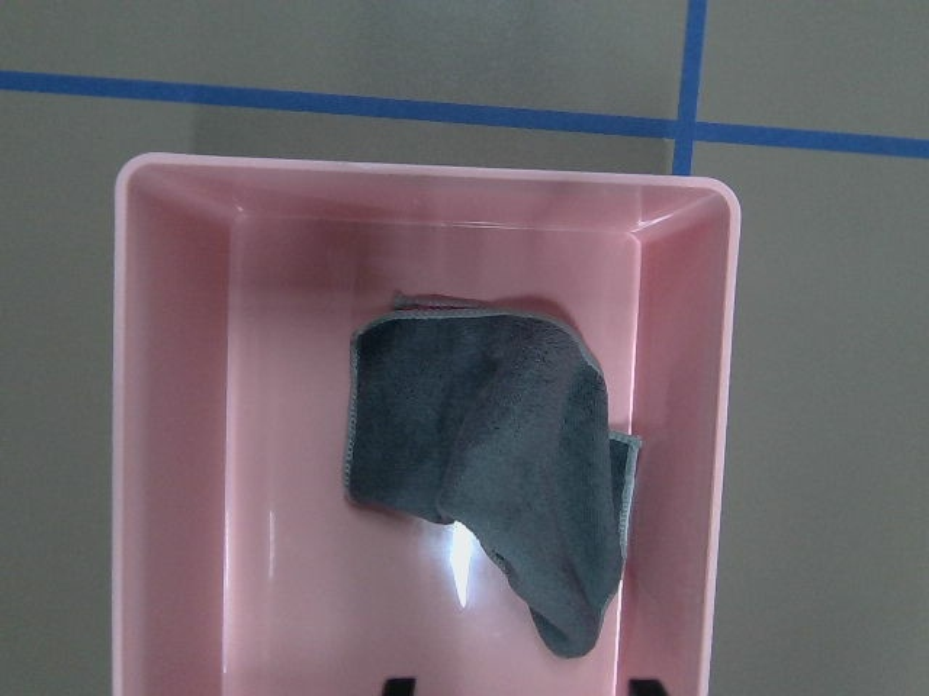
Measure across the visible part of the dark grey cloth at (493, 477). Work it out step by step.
Physical size ~ 15.9 cm
Edge pixels: (346, 457), (630, 496)
Apparent size = sqrt((630 - 346)**2 + (496 - 457)**2) = 287 px
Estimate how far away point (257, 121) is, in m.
0.363
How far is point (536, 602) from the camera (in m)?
0.341
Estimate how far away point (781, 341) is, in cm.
37.4
